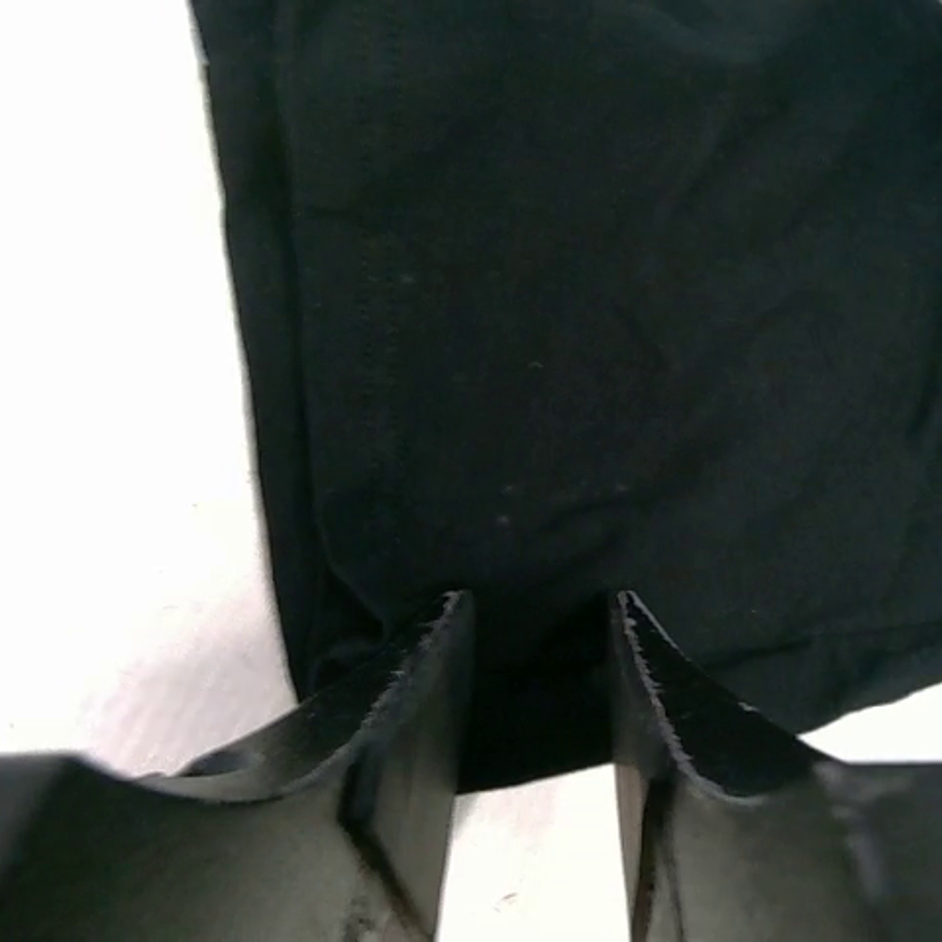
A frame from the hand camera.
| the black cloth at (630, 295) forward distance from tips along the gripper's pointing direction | 5.4 cm |
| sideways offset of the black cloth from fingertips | right: 1.8 cm |
